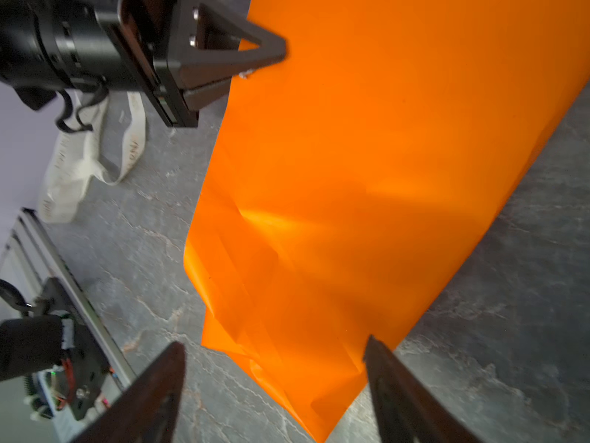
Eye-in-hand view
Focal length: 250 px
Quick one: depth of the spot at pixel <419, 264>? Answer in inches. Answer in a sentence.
The camera sees the spot at pixel <419, 264> at a depth of 5.7 in.
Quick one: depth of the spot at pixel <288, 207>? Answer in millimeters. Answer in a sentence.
The range from the camera to the spot at pixel <288, 207> is 160 mm.
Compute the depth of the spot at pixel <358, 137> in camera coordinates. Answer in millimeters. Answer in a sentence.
The distance between the lens and the spot at pixel <358, 137> is 159 mm.
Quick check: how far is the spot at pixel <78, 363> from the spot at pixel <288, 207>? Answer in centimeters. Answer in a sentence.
The spot at pixel <288, 207> lies at a distance from the spot at pixel <78, 363> of about 33.9 cm.
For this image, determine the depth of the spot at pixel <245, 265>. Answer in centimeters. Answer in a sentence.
The camera is separated from the spot at pixel <245, 265> by 15.2 cm.
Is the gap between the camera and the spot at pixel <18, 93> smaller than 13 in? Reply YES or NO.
YES
